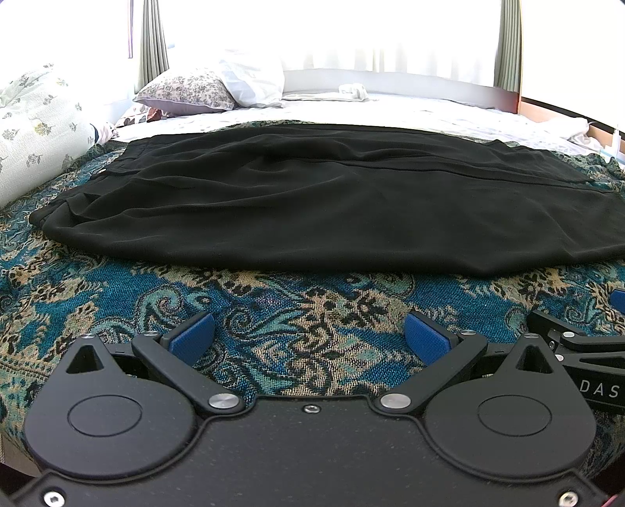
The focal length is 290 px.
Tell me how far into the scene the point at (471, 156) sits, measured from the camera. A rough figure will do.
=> Approximately 41 cm
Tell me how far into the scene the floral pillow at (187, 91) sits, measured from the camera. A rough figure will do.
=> Approximately 93 cm
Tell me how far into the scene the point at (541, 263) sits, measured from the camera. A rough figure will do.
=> Approximately 18 cm
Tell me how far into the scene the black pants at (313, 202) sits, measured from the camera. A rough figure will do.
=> Approximately 25 cm
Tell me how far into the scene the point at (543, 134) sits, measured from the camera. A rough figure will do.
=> Approximately 75 cm
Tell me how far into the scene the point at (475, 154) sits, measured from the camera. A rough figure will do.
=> Approximately 42 cm
